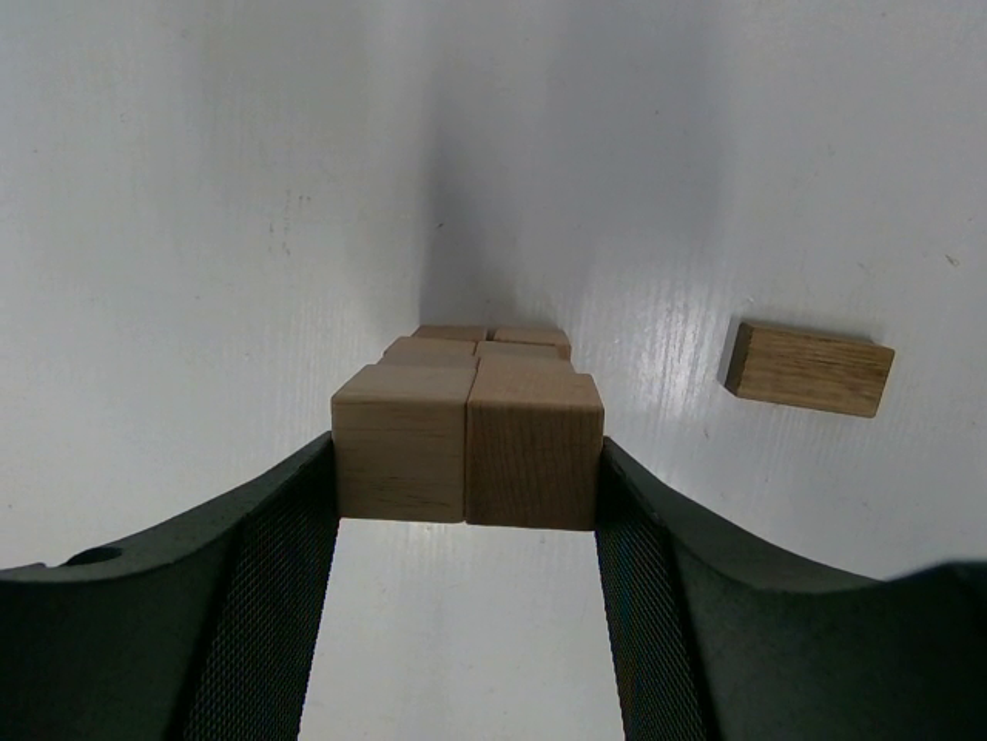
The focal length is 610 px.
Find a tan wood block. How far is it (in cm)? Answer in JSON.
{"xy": [779, 366], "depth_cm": 24.3}
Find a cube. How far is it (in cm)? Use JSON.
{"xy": [532, 420], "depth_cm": 13.1}
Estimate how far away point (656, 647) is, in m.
0.088
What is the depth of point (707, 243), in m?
0.245
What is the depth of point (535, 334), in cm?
24.8
